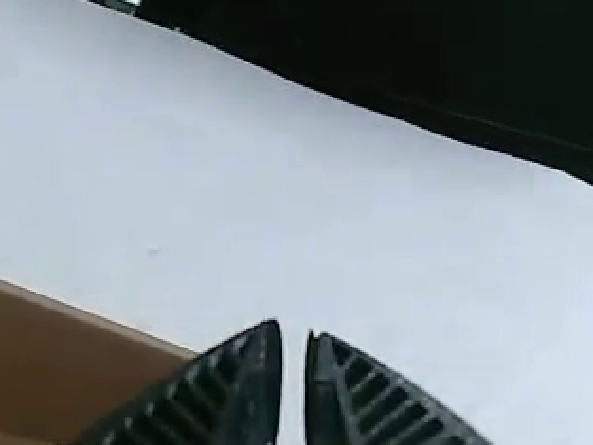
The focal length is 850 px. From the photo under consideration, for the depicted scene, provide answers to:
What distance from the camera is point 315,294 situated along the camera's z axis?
0.318 m

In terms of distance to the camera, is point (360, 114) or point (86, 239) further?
point (360, 114)

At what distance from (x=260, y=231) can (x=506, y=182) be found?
137 millimetres

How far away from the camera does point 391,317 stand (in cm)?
31.6

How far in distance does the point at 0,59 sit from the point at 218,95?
0.100m

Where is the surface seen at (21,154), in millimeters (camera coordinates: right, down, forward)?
(-110, -27, 350)

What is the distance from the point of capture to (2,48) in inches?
16.12

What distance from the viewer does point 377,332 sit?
0.308 m

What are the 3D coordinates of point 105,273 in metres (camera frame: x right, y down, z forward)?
(-0.067, 0.018, 0.305)

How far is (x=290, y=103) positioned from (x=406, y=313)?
0.152 metres

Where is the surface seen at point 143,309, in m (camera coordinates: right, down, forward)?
(-0.052, 0.030, 0.294)

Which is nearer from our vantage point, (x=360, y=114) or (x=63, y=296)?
(x=63, y=296)

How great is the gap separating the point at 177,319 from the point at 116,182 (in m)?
0.080

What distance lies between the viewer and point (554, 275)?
14.10 inches

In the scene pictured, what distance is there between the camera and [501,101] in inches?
21.72

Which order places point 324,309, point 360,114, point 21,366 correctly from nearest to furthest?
point 21,366
point 324,309
point 360,114

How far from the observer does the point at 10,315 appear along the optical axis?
8.57 inches

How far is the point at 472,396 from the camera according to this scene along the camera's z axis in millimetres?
292

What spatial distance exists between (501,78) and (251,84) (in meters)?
0.190

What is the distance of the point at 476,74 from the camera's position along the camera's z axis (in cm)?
54.9

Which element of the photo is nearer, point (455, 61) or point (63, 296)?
point (63, 296)

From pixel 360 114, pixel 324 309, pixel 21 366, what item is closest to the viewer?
pixel 21 366

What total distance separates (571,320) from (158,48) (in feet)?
0.808
